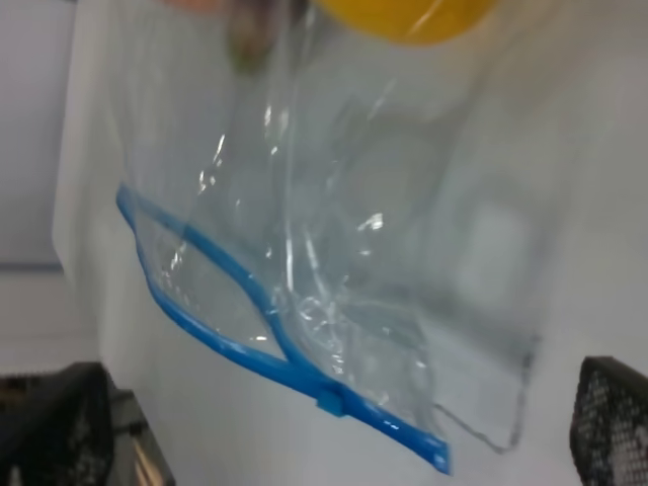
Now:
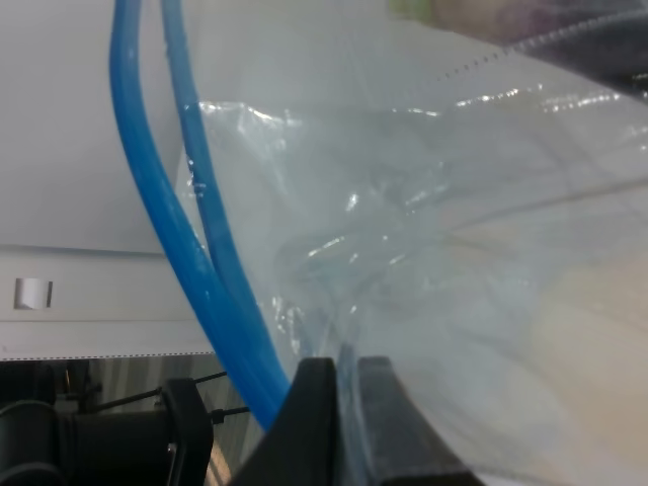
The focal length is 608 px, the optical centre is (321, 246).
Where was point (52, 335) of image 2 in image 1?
out of view
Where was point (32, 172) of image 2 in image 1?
out of view
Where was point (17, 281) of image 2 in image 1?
out of view
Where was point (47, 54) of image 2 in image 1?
out of view
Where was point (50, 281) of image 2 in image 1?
out of view
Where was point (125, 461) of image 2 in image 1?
out of view
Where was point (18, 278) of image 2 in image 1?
out of view
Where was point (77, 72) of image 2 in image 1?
out of view
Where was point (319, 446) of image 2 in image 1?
on the gripper
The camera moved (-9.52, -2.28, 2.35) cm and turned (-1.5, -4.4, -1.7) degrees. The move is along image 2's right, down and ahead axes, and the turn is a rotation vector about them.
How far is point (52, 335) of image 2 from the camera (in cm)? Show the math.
In image 1: out of view, so can't triangulate
Depth by eye: about 148.4 cm
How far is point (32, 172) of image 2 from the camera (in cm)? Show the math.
In image 1: out of view, so can't triangulate
Depth by eye: about 87.4 cm
